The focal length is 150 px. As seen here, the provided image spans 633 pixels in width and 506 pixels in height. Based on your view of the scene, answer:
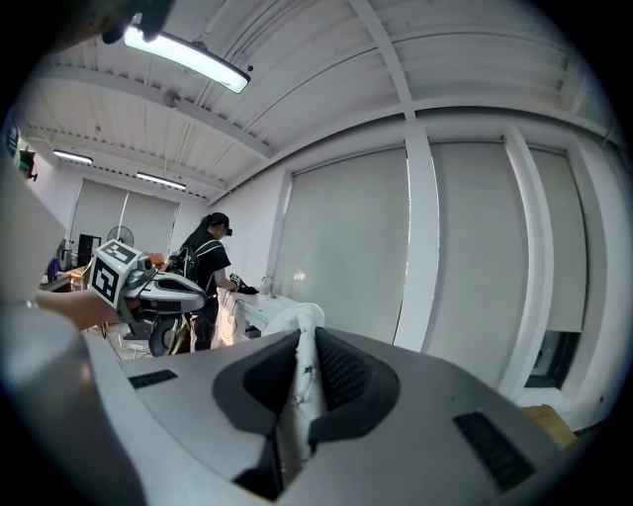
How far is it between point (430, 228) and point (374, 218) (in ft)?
1.596

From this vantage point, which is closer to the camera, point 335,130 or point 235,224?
point 335,130

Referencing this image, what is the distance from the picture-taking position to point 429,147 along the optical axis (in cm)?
89.2

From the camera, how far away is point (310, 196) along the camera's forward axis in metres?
1.736

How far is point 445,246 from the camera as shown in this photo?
904 millimetres

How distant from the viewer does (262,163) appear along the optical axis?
6.604 ft

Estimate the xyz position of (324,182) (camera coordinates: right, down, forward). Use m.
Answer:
(0.104, -0.856, 1.636)

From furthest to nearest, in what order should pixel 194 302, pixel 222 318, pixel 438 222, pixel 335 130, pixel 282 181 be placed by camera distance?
pixel 282 181, pixel 222 318, pixel 335 130, pixel 438 222, pixel 194 302

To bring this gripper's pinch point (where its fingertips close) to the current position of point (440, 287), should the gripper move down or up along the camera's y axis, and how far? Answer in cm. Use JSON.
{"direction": "down", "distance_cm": 17.7}

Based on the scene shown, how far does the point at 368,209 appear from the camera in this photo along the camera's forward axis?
51.02 inches

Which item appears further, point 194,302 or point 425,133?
point 425,133

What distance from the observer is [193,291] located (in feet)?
0.740

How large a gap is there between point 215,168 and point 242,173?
1.997ft

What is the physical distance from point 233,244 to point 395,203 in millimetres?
2557

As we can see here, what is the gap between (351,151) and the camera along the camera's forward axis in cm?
143.2

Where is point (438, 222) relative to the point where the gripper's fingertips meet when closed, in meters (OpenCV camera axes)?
(0.860, -0.282, 0.750)

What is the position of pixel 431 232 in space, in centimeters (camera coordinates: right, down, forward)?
(80.3, -15.9, 88.0)

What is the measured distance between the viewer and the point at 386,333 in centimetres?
106.9

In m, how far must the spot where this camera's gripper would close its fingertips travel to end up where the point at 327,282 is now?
1.366

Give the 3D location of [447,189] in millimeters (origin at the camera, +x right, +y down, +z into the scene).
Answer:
(1052, -532, 907)

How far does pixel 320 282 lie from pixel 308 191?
1114mm

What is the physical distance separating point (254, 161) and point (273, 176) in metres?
0.566

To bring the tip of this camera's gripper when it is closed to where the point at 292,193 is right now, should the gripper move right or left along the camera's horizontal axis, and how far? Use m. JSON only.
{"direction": "left", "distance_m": 0.317}

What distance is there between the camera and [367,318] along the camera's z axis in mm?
1178

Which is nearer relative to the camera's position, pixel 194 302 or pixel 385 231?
pixel 194 302

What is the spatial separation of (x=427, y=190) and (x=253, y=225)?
7.133 feet

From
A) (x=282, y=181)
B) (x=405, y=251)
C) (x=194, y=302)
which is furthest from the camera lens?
(x=282, y=181)
